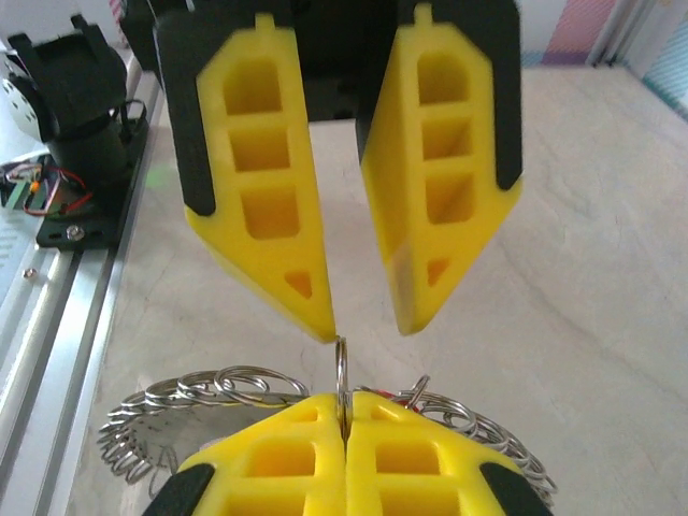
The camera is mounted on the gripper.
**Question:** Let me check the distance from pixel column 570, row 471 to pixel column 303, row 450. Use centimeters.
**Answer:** 28.8cm

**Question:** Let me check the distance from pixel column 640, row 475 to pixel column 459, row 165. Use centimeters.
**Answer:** 31.3cm

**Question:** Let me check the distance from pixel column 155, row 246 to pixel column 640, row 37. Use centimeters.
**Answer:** 81.5cm

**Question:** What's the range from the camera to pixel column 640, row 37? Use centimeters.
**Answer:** 69.2cm

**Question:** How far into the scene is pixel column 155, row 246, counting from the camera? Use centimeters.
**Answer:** 38.7cm

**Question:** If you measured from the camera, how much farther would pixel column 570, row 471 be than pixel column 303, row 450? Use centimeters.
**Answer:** 21.1cm

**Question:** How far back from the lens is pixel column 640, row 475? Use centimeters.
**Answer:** 28.3cm

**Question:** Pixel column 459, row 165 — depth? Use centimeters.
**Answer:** 8.7cm

